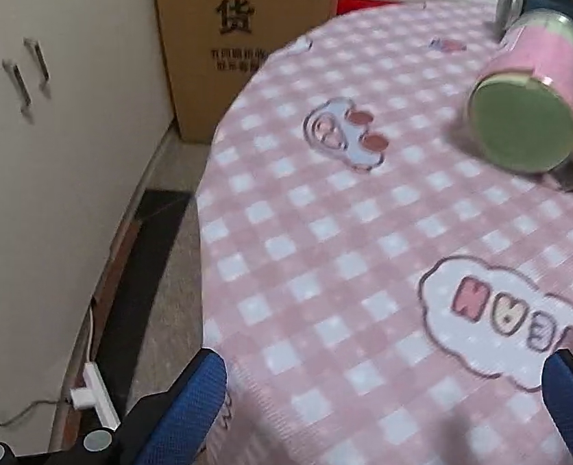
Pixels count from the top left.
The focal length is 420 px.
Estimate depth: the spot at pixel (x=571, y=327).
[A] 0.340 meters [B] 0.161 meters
B
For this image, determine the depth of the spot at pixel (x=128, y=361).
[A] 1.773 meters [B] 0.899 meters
B
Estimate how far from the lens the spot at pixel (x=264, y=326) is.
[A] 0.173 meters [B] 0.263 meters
A
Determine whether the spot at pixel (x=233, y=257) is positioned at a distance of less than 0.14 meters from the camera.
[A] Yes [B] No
B
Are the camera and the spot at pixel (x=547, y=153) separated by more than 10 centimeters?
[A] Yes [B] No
A
